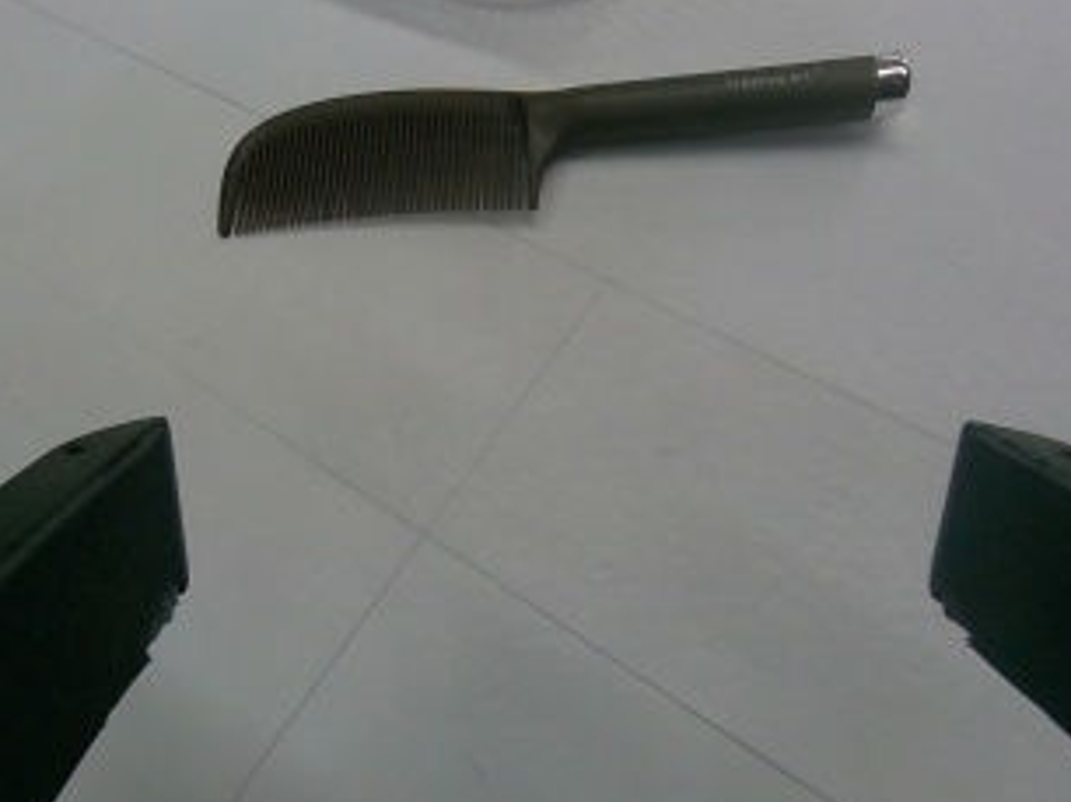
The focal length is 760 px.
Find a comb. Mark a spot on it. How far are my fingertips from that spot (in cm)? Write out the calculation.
Where the fingertips would meet: at (545, 450), depth ≈ 11.2 cm
Comb: at (446, 148), depth ≈ 24.8 cm
Ahead = object depth - fingertip depth = 24.8 - 11.2 = 13.6 cm
Right of the fingertips ≈ -2.2 cm
Down from the fingertips ≈ -9.0 cm
Straight-line distance = √(ahead² + right² + down²) = √(13.6² + (-2.2)² + (-9.0)²) = 16.5 cm
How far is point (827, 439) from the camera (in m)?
0.200
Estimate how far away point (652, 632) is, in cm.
18.4
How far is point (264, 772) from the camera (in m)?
0.179
